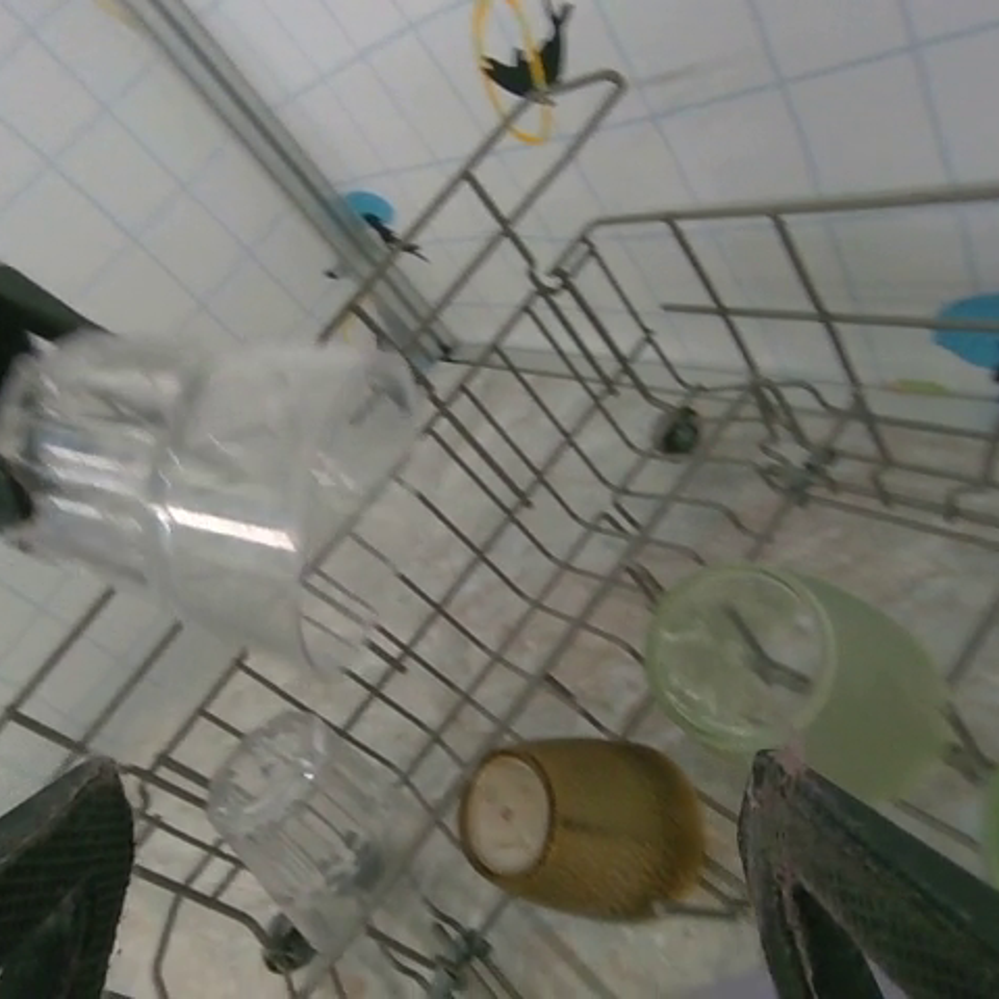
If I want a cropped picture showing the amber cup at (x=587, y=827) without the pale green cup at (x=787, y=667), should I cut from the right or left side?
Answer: right
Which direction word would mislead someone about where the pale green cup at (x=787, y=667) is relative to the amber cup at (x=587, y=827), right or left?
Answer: left
